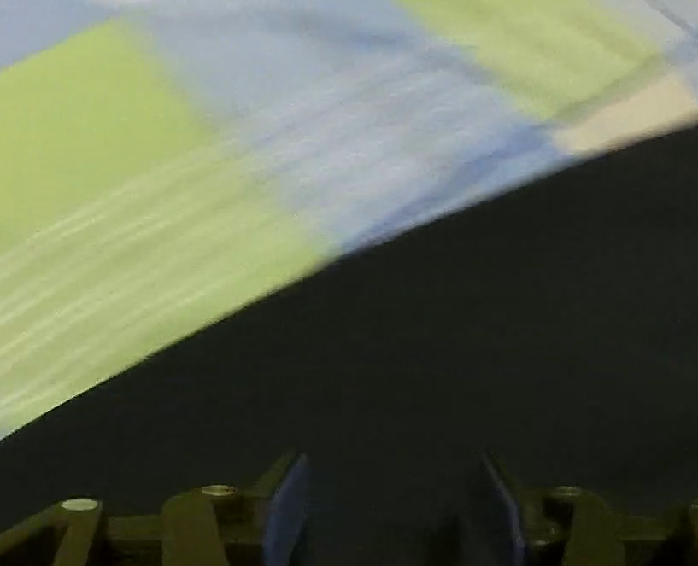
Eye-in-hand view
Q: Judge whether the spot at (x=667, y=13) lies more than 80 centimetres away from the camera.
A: No.
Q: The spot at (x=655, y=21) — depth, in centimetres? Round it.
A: Around 41 centimetres.
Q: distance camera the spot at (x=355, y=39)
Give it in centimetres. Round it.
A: Around 33 centimetres.
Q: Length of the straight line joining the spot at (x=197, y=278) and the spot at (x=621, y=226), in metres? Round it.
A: Around 0.20 metres.
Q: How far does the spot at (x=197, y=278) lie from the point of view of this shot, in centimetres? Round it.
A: Around 25 centimetres.
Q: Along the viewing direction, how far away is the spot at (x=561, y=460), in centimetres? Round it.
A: Around 22 centimetres.
